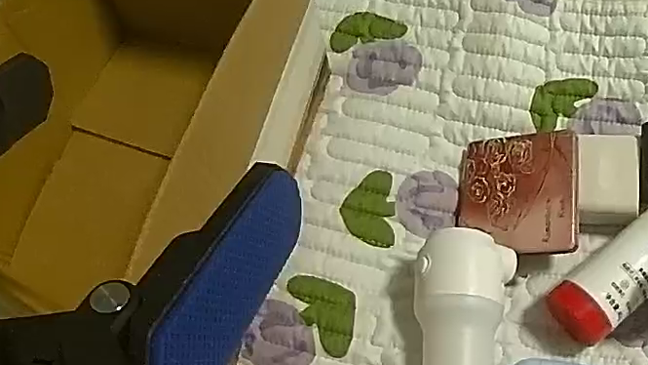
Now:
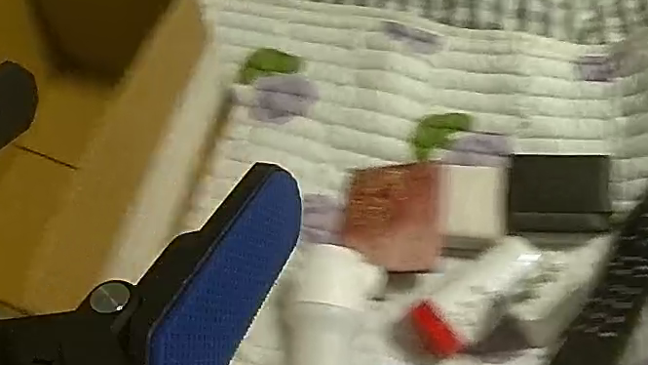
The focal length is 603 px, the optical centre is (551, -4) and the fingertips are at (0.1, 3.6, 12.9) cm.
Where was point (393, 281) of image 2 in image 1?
[524, 263]
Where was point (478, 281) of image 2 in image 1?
[623, 259]
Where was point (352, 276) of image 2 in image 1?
[487, 261]
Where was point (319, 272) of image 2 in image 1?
[448, 259]
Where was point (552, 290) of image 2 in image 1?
out of view
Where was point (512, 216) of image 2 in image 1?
[646, 187]
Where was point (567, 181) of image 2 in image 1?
out of view
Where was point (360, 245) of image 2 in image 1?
[485, 225]
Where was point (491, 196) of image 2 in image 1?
[626, 166]
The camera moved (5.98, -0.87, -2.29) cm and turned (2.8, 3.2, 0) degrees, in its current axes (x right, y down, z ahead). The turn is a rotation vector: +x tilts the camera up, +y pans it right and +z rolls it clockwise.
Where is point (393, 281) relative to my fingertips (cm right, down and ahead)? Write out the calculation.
Same point in image 1: (524, 263)
Lens distortion: too large to triangulate
Depth: about 31.5 cm
Right of the camera: about -9.3 cm
Down from the camera: about 16.6 cm
From the fingertips = (right, down, depth) - fingertips = (-9.3, 16.6, 31.5) - (0.1, 3.6, 12.9) = (-9.4, 13.0, 18.6) cm
Between the fingers? no
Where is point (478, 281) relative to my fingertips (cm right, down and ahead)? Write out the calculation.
Same point in image 1: (623, 259)
Lens distortion: too large to triangulate
Depth: about 29.4 cm
Right of the camera: about -3.9 cm
Down from the camera: about 15.2 cm
From the fingertips = (right, down, depth) - fingertips = (-3.9, 15.2, 29.4) - (0.1, 3.6, 12.9) = (-4.0, 11.6, 16.5) cm
Between the fingers? no
